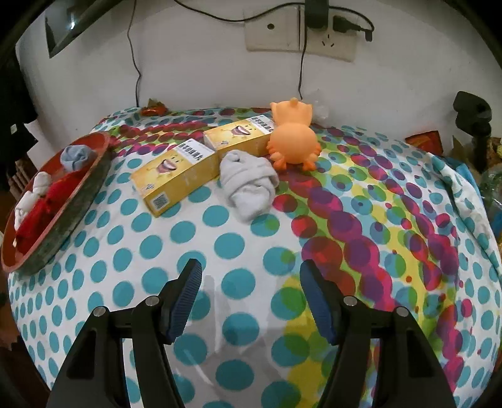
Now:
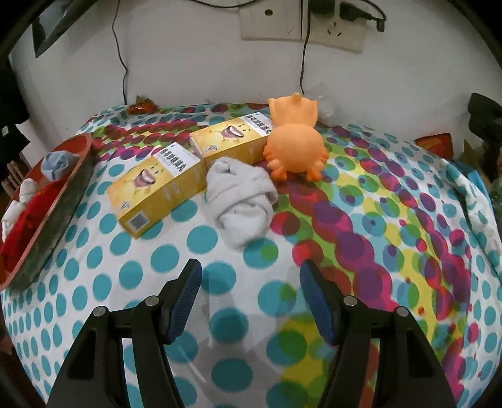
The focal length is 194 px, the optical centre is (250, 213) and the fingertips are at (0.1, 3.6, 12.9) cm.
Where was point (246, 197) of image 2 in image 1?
[253, 179]
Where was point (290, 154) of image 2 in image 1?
[289, 148]
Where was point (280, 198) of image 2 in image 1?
[281, 184]
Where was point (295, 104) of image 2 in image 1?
[293, 107]
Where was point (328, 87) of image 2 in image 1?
[323, 93]
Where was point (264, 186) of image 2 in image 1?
[267, 171]
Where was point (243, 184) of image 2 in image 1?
[250, 169]
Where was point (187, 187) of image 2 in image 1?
[203, 174]
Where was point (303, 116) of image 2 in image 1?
[300, 117]
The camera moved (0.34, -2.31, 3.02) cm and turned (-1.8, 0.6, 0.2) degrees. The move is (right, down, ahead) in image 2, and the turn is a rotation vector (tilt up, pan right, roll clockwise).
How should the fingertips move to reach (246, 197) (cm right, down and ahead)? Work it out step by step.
In image 1: (253, 179)
Lens distortion: small
Without the rotation = (253, 179) rotated by (1.8, -0.6, -0.2) degrees = (251, 173)
Parallax in y = 173 - 197 = -24 px
Pixels from centre = 173 - 213 = -40 px
Depth = (focal length · move down - pixels from centre · move ahead) / parallax = (194 · (-2.31) - (-40) · 3.02) / (-24) = (-448.14 - (-120.8)) / (-24) = -327.34 / (-24) = 13.6 cm
Right of the camera = (x - centre x) · depth / focal length = (246 - 250) · 13.6 / 194 = -0.3 cm
Down from the camera = (y - centre y) · depth / focal length = (197 - 213) · 13.6 / 194 = -1.1 cm
Offset = (right, down, depth) - fingertips = (-0.3, -1.1, 13.6) - (0.1, 3.6, 12.9) = (-0.4, -4.7, 0.7) cm
If I closed now, would that point be between the fingertips? no
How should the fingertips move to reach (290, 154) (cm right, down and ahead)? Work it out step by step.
In image 1: (289, 148)
Lens distortion: too large to triangulate
Depth by eye ≈ 15.3 cm
Right of the camera ≈ 3.4 cm
Down from the camera ≈ -4.9 cm
Offset = (right, down, depth) - fingertips = (3.4, -4.9, 15.3) - (0.1, 3.6, 12.9) = (3.3, -8.5, 2.4) cm
If I closed now, would that point be between the fingertips? no
